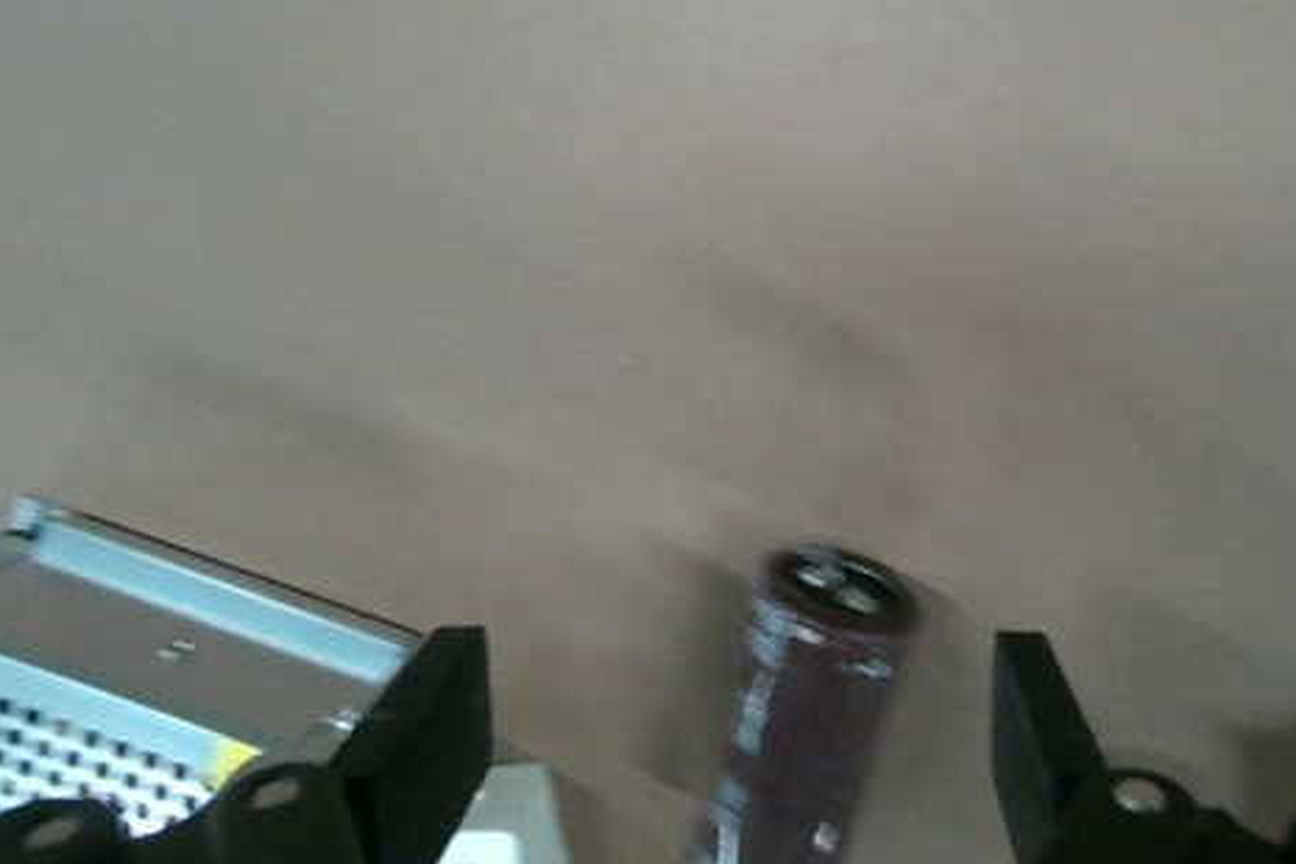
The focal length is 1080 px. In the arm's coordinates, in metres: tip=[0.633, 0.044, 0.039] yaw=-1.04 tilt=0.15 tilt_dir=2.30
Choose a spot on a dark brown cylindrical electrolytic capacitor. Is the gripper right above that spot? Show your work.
Dark brown cylindrical electrolytic capacitor: at (831, 620)
Spot straight below the gripper: (765, 643)
Gap right in the picture: about 0.011 m
Gap up in the picture: about 0.004 m
Picture right, in the arm's axes = (cos(yaw), sin(yaw)) = (cos(-1.04), sin(-1.04)) = (0.506, -0.862)
Picture up, in the arm's axes = (-sin(yaw), cos(yaw)) = (0.862, 0.506)
Move = gap right * picture right + gap up * picture up = 0.011 * (0.506, -0.862) + 0.004 * (0.862, 0.506) = (0.009, -0.007) m
Target = tip + move = (0.633, 0.044) + (0.009, -0.007) = (0.642, 0.037) m
Distance to move = sqrt(0.009^2 + (-0.007)^2) = 0.011 m
Lined up (within 0.02 m)? 0.011 < 0.02, so yes
